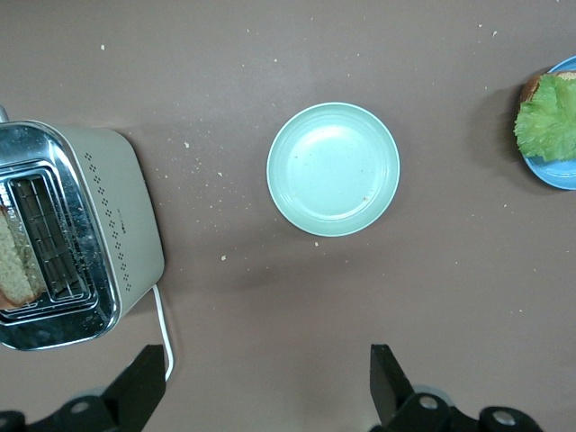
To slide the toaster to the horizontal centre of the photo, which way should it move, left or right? right
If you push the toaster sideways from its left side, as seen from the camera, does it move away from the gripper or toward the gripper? toward the gripper
